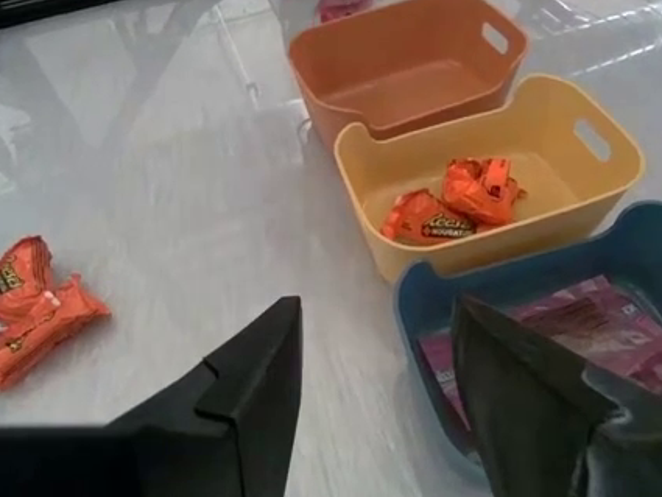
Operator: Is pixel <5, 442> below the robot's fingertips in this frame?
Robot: Yes
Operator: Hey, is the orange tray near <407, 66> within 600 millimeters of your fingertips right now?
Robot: Yes
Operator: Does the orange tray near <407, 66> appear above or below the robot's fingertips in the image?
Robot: Above
